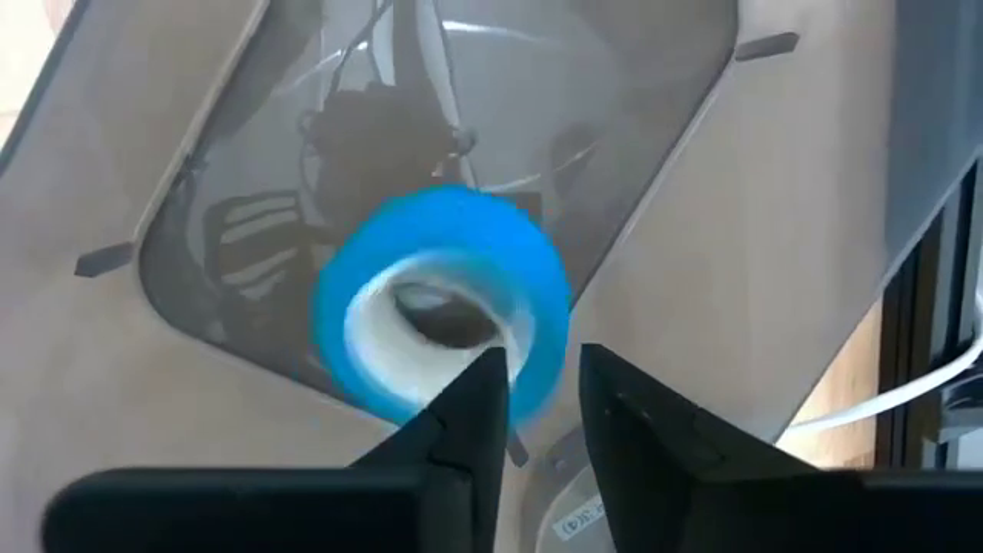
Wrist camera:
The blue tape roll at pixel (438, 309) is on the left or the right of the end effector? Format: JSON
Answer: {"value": "left"}
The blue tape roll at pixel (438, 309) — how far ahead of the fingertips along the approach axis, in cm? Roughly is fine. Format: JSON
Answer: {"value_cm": 4}
